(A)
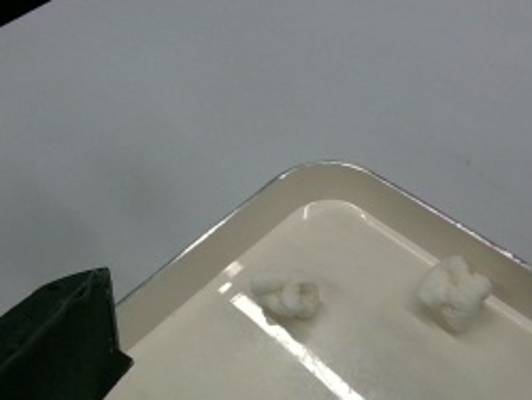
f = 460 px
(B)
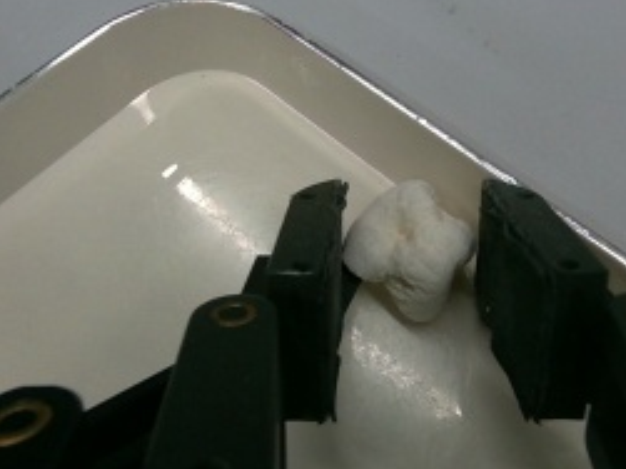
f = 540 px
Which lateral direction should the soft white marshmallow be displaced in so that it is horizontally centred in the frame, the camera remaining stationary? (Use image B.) Left.
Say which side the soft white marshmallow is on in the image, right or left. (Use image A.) Right.
